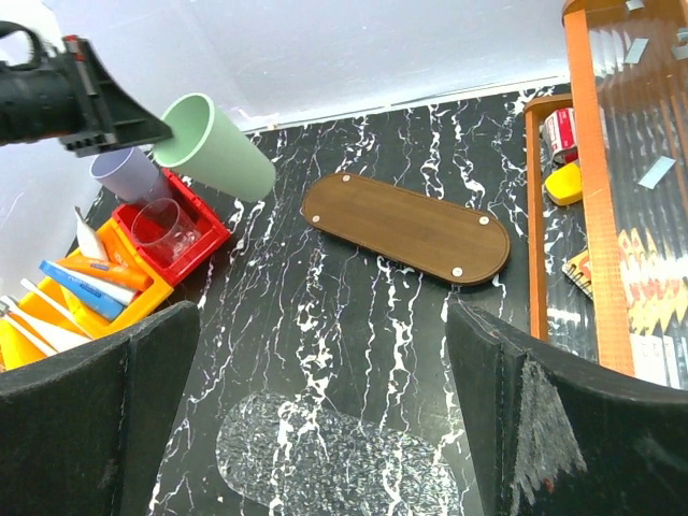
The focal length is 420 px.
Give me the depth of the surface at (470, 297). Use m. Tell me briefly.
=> The surface at (470, 297) appears at a camera distance of 0.501 metres.
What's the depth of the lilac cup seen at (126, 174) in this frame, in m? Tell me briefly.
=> The range from the camera to the lilac cup seen at (126, 174) is 0.603 metres.
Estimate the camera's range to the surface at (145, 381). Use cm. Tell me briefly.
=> The z-distance from the camera to the surface at (145, 381) is 10.5 centimetres.
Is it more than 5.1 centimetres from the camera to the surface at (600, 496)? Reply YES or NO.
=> YES
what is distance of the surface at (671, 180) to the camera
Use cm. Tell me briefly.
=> The estimated depth of the surface at (671, 180) from the camera is 32.3 centimetres.
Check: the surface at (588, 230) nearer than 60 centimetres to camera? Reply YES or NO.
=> YES
